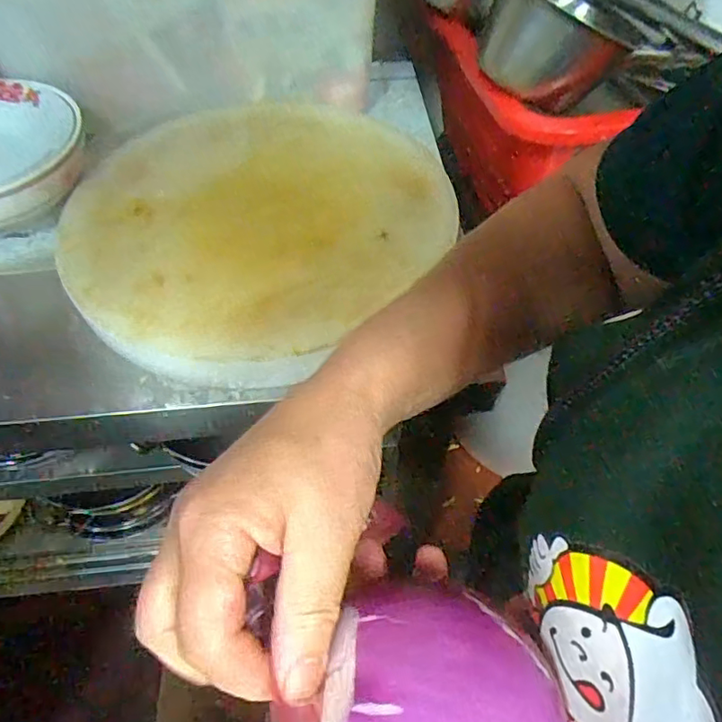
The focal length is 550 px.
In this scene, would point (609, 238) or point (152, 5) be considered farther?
point (152, 5)

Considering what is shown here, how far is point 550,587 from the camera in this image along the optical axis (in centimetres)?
21.2

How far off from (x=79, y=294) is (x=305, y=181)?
246mm

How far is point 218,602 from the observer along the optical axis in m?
0.181

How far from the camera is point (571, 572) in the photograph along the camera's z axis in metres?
0.204

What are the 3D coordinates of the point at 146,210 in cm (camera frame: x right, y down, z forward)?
(-20.8, -14.6, 53.9)

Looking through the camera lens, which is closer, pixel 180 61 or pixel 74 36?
pixel 74 36

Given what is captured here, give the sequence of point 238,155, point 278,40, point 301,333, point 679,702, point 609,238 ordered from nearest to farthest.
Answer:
1. point 679,702
2. point 609,238
3. point 301,333
4. point 238,155
5. point 278,40

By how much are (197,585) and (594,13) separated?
2.283 ft

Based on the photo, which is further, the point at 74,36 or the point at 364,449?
the point at 74,36

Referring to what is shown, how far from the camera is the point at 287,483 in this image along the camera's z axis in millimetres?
193

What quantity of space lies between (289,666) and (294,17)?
0.643 m

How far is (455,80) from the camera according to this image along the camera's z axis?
64.0 centimetres

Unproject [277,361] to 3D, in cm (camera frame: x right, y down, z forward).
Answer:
(-6.8, 0.0, 44.6)

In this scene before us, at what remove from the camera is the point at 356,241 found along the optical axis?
0.535m

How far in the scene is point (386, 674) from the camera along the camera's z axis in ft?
0.585

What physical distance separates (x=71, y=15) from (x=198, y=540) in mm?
550

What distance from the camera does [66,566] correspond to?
92.7 cm

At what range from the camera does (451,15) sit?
2.335 feet

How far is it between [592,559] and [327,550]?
0.309ft

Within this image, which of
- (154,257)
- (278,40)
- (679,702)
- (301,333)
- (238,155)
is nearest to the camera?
(679,702)

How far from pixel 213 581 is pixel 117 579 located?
89.5cm

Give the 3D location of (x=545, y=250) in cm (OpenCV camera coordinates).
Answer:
(9.9, -5.9, 29.8)
